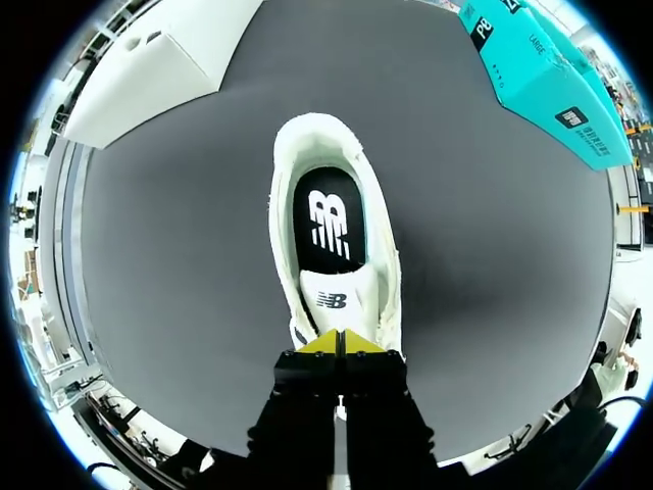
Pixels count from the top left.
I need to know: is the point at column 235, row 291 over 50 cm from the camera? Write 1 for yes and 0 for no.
0
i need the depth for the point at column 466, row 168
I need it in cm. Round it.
21 cm
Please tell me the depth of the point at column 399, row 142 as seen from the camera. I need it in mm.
207 mm
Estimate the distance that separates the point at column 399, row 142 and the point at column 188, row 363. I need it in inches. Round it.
16 in
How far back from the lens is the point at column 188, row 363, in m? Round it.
0.23 m
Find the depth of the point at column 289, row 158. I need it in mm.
123 mm
